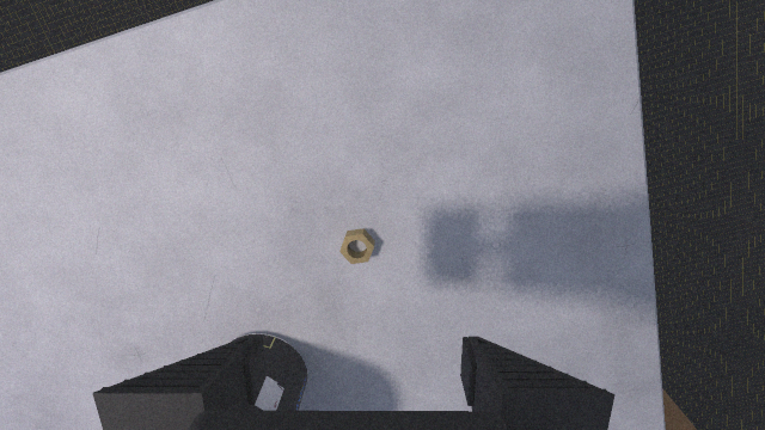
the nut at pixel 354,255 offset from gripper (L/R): left: 12 mm
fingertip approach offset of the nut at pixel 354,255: 113 mm
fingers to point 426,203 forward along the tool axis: 117 mm
